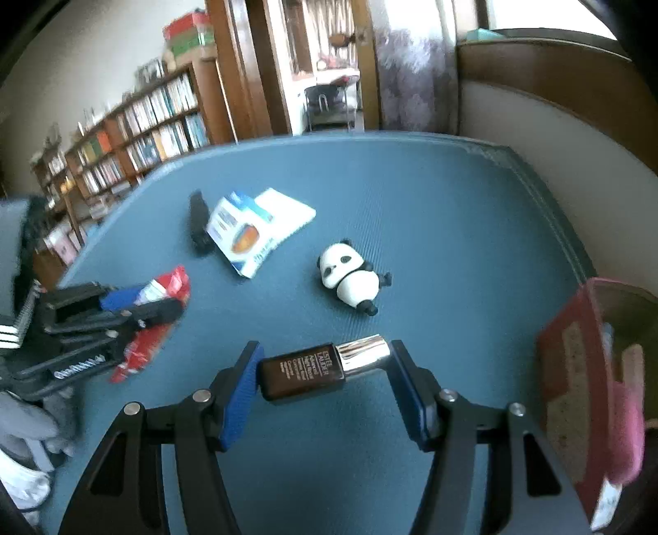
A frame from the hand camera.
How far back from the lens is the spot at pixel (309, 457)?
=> About 11.2 centimeters.
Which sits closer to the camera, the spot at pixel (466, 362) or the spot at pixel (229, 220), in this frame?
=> The spot at pixel (466, 362).
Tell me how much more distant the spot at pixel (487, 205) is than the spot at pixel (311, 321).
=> About 5.5 centimeters.
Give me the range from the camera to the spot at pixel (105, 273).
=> About 24.2 centimeters.
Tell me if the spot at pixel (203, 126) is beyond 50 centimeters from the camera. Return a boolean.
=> True
